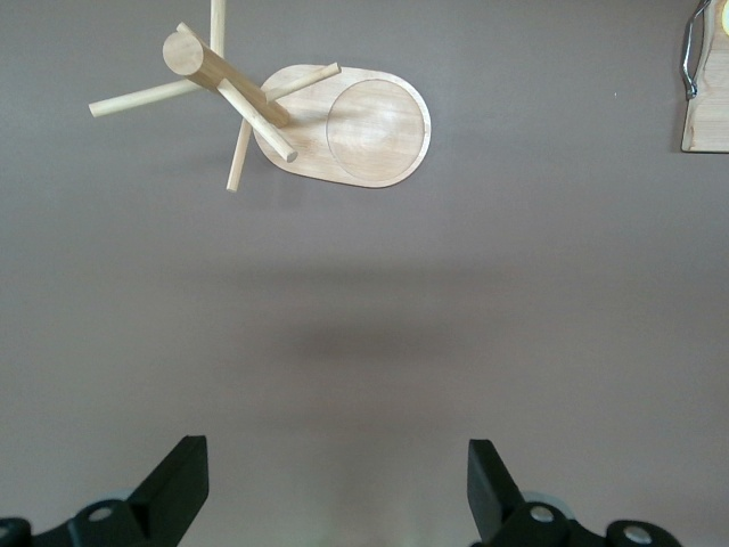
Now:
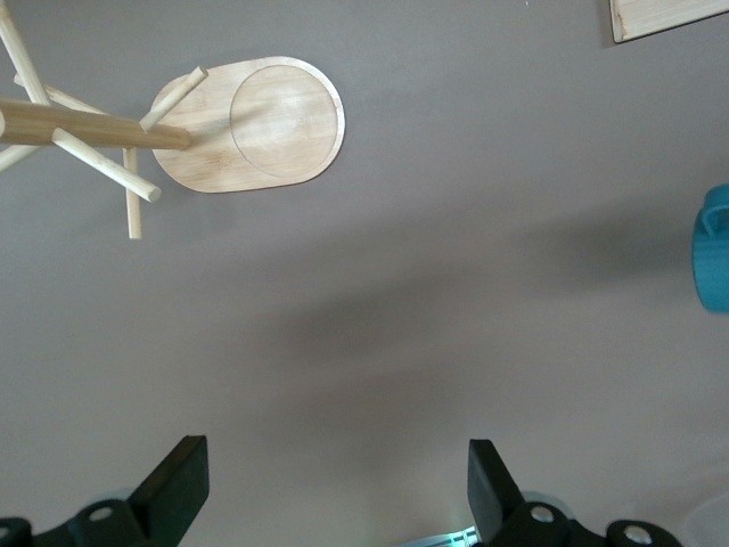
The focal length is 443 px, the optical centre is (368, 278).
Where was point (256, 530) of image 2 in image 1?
[222, 497]
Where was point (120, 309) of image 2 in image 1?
[171, 251]
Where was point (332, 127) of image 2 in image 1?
[415, 147]
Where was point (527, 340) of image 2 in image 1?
[528, 391]
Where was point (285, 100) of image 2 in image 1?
[382, 112]
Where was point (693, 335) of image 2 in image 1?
[679, 432]
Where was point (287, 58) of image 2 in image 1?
[396, 77]
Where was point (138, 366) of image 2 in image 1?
[168, 308]
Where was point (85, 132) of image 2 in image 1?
[237, 88]
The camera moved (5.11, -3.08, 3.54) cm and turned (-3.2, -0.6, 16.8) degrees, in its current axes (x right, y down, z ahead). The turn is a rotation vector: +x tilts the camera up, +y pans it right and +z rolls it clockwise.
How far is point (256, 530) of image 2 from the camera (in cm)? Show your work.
In image 1: (222, 497)
Lens distortion: small
Without the rotation = (222, 497) rotated by (3.2, 0.6, -16.8) degrees = (295, 498)
Shift in x = 295 − 256 = 39 px
Pixels from centre = 295 − 368 = -73 px
Depth = (focal length × move right − pixels from centre × move ahead) / shift = (443 × 5.11 − (-73) × 3.54) / 39 = (2263.73 − (-258.42)) / 39 = 2522.15 / 39 = 64.7 cm
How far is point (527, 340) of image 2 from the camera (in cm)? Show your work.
In image 1: (528, 391)
Lens distortion: small
Without the rotation = (528, 391) rotated by (3.2, 0.6, -16.8) degrees = (554, 315)
Shift in x = 554 − 527 = 27 px
Pixels from centre = 554 − 368 = 186 px
Depth = (focal length × move right − pixels from centre × move ahead) / shift = (443 × 5.11 − 186 × 3.54) / 27 = (2263.73 − 658.44) / 27 = 1605.29 / 27 = 59.5 cm
